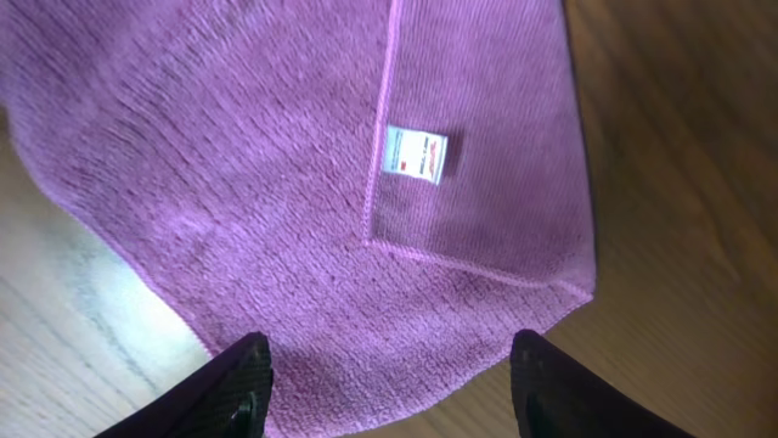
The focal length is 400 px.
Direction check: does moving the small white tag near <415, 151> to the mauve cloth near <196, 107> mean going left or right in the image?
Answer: Left
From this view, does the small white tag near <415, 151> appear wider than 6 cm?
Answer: Nope
